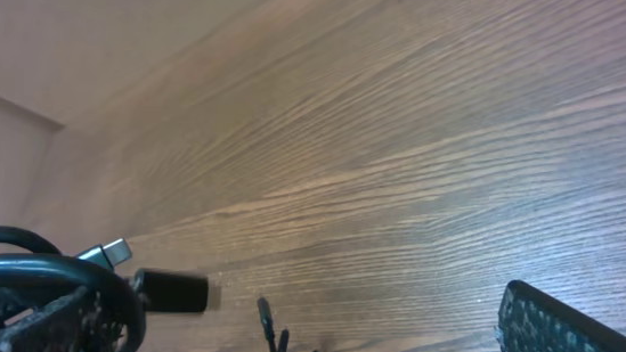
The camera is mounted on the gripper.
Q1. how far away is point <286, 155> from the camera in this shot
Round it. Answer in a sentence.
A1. It's 45 cm away.

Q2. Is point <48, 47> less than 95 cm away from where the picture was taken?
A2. Yes

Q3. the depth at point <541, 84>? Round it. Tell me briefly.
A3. Close to 30 cm.

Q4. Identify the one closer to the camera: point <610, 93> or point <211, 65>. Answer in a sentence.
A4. I'd say point <610, 93>.

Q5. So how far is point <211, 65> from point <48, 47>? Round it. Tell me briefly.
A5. Somewhere around 36 cm.

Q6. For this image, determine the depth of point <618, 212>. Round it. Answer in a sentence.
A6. The camera is 25 cm from point <618, 212>.

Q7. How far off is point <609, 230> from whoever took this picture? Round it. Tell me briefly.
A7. Close to 24 cm.

